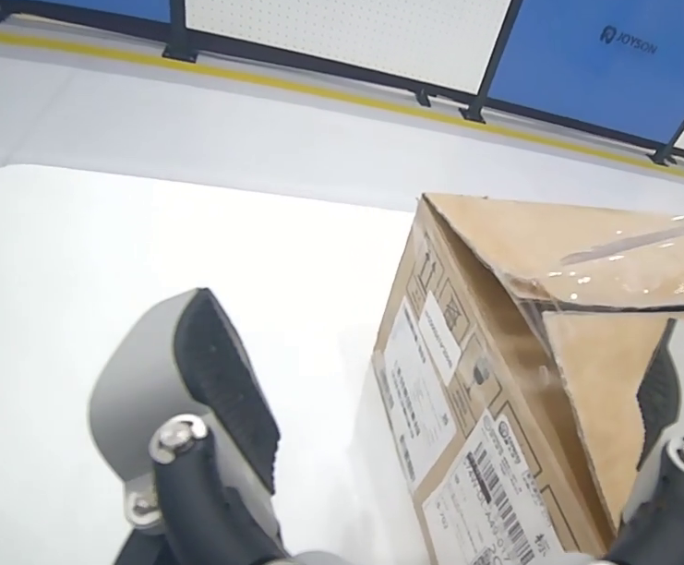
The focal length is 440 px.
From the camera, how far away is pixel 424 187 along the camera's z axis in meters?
1.88

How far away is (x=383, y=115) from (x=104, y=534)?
2.27 meters

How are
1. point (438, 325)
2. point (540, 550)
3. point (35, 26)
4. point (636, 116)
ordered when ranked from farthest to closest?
point (636, 116) > point (35, 26) > point (438, 325) > point (540, 550)

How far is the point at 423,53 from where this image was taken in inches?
90.04

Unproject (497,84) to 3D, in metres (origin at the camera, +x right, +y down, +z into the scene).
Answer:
(0.862, -1.131, 2.413)

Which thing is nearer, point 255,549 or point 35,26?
point 255,549

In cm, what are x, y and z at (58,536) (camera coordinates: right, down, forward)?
(-15.5, 13.9, 26.1)

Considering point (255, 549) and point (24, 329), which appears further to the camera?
point (24, 329)

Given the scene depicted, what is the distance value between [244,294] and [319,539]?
0.697 feet

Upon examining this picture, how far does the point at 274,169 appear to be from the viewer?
5.746 ft

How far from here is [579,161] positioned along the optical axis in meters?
2.43

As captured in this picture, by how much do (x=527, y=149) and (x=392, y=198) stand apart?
1129 mm

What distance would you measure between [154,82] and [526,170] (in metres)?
1.75

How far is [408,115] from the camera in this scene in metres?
2.35

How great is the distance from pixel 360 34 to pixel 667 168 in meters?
2.27

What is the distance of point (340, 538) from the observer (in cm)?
27.3

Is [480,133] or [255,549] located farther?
[480,133]

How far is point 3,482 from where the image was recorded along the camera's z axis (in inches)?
10.96

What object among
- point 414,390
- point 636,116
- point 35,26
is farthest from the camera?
point 636,116

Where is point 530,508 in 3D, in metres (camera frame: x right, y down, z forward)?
(0.076, 0.094, 0.167)

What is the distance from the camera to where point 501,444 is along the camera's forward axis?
0.611 ft

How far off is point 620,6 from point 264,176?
6.848ft

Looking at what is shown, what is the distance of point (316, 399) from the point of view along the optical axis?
0.34 m
